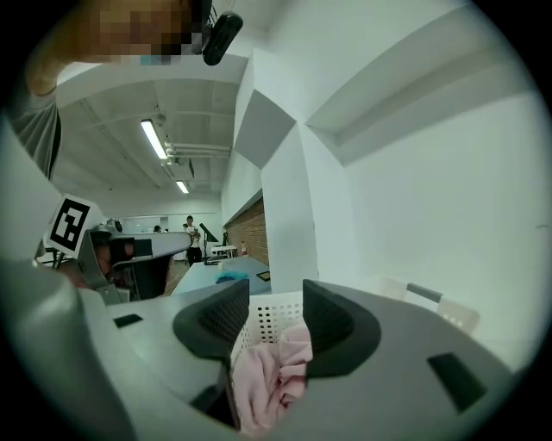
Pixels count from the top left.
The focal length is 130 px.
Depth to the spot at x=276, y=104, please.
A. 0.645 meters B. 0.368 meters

B

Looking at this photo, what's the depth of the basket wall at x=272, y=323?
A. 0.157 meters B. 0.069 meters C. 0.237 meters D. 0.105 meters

C

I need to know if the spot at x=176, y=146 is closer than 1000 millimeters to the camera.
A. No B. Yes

A

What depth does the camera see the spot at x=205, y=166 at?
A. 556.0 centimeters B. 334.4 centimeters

B

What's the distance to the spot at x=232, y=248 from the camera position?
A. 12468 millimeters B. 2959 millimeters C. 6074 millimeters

B

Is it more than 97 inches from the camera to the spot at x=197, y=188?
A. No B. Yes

B

